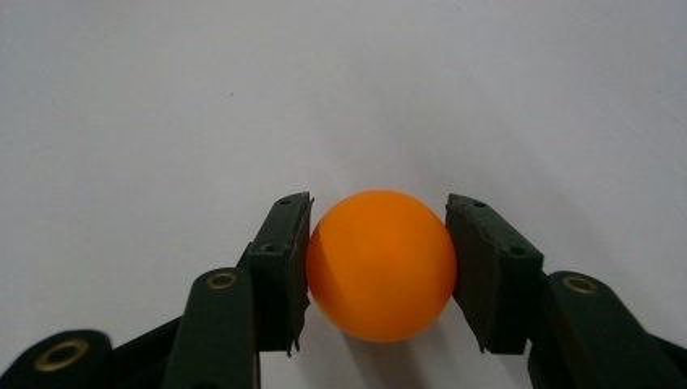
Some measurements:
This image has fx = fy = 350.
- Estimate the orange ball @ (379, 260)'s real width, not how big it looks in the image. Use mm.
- 36 millimeters
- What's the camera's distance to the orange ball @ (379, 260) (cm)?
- 7.8 centimeters
